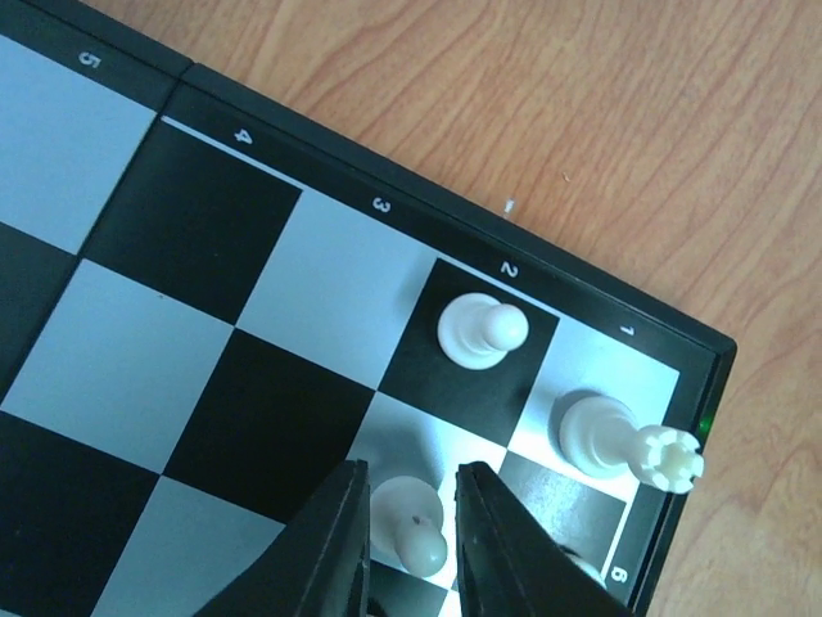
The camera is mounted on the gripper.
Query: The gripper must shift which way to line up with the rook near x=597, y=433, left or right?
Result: My answer: right.
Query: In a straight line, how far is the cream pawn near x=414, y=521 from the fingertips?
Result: 0.006 meters.
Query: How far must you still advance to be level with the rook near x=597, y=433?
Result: It's 0.012 meters.
